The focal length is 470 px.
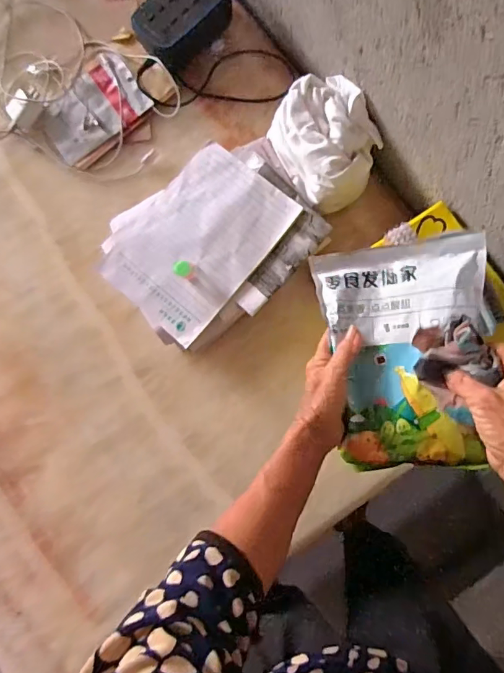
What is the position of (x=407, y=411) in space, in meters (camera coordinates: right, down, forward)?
(0.150, 0.071, 0.442)

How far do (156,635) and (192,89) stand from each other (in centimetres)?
72.1

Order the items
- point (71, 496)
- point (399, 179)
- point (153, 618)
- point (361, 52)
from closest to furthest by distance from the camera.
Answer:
point (153, 618) < point (361, 52) < point (399, 179) < point (71, 496)

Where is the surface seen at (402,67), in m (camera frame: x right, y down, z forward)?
(0.166, -0.297, 0.486)

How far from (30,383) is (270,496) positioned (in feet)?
1.618

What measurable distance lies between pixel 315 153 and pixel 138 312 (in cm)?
35.1

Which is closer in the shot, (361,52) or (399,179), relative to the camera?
(361,52)

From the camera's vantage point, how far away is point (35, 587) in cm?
73.1

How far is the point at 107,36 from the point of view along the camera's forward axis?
759mm

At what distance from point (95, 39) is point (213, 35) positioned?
0.651 feet

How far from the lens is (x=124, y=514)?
0.711m

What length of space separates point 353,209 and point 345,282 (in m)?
0.270

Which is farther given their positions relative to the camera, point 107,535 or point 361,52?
point 107,535

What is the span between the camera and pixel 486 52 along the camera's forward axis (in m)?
0.367

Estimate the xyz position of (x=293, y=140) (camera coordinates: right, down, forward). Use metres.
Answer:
(0.060, -0.281, 0.650)

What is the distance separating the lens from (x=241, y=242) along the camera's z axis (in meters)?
0.675

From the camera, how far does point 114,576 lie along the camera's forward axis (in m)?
0.710

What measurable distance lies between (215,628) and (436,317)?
0.308 meters

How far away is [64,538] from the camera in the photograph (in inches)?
28.77

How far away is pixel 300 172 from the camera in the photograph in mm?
667

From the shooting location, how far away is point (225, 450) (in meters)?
0.695

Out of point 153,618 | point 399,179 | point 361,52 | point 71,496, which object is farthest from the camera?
point 71,496

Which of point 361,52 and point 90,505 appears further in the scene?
point 90,505
